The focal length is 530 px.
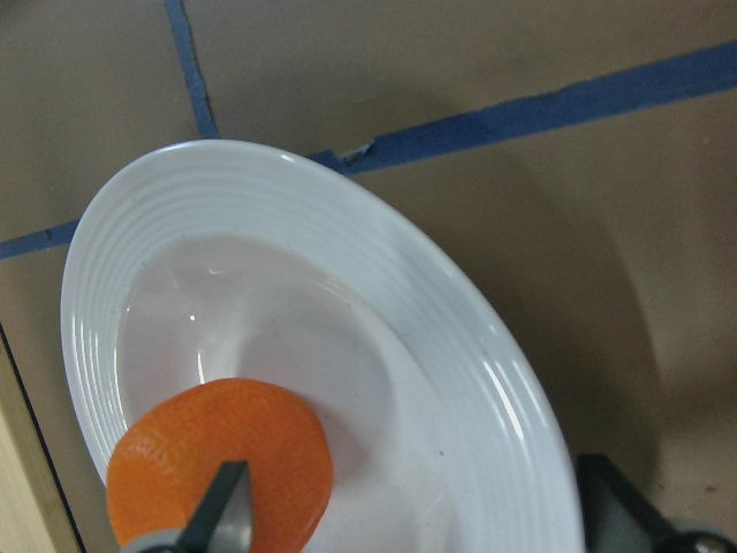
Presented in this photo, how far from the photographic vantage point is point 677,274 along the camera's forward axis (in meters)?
0.134

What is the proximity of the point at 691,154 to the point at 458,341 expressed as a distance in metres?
0.071

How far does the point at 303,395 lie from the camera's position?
20.8 cm

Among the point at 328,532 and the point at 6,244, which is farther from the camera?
the point at 6,244

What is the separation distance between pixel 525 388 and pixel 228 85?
0.145m

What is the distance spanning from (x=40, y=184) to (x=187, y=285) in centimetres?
13.1

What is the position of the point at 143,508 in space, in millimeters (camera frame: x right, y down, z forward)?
(-71, 72, 163)

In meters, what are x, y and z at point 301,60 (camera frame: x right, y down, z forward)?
(-0.024, -0.069, 0.172)

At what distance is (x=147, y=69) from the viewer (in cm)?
20.9

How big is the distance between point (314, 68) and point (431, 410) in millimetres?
117

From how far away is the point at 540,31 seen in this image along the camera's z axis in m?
0.134

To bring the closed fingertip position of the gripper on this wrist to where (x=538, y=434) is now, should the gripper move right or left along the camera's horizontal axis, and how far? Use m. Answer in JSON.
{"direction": "right", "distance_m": 0.029}

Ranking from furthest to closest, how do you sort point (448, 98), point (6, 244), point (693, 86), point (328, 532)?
point (6, 244) → point (328, 532) → point (448, 98) → point (693, 86)

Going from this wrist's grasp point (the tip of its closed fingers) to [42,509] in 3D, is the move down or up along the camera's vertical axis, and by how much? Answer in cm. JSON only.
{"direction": "down", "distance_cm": 10.7}

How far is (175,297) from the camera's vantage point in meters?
0.210

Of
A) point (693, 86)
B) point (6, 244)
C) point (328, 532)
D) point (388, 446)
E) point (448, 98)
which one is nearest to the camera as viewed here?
point (693, 86)

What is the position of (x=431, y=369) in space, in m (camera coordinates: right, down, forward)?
(0.015, 0.025, 0.141)

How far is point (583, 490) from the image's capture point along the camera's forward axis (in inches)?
5.58

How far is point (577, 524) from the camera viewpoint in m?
0.131

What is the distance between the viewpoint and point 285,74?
0.177 meters

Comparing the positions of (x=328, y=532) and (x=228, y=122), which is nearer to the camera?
(x=228, y=122)

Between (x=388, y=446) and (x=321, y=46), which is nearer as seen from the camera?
(x=321, y=46)

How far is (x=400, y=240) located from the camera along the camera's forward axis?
5.41 inches

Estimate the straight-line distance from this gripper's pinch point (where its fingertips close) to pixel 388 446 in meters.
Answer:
0.035

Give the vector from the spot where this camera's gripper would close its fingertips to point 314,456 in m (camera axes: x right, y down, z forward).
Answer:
(-0.032, 0.004, 0.027)

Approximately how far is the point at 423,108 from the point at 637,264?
0.240ft

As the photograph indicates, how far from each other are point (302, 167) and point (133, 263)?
0.096 metres
